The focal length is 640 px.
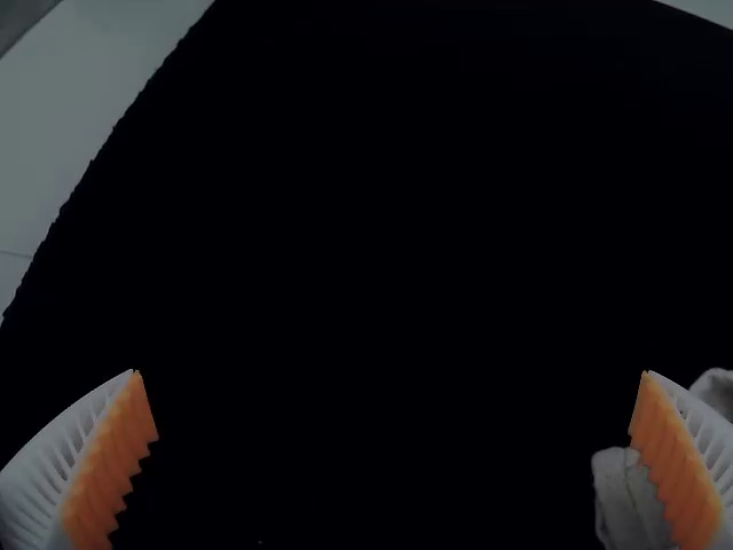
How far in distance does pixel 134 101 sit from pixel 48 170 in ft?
0.26

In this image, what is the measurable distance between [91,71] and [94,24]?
0.10 m

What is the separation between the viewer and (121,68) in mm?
427

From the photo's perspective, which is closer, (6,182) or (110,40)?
(6,182)

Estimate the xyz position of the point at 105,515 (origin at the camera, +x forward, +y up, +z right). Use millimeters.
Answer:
(98, -43, -55)

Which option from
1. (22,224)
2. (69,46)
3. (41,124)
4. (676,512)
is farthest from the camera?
(69,46)

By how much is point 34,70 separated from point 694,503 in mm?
541

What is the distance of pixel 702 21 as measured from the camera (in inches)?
26.11

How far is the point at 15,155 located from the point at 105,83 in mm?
99

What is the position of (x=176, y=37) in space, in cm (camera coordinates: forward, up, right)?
(46.5, 21.1, -18.9)

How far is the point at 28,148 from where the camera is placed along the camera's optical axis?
0.36 m

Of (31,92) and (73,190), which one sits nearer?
(73,190)

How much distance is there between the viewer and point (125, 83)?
1.350ft

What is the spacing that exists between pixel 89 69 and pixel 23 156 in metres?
0.12

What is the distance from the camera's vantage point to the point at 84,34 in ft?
1.53

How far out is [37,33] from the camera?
47.2 cm

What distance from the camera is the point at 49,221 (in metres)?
0.31

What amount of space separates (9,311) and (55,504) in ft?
0.73

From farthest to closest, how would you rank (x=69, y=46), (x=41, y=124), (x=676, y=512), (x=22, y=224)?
(x=69, y=46), (x=41, y=124), (x=22, y=224), (x=676, y=512)

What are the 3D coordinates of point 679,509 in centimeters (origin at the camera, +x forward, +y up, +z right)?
(10.2, -4.2, 5.3)

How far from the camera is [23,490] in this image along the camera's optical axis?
8.3 centimetres

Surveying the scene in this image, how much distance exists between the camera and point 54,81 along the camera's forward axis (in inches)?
16.19

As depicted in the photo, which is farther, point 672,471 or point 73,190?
point 73,190
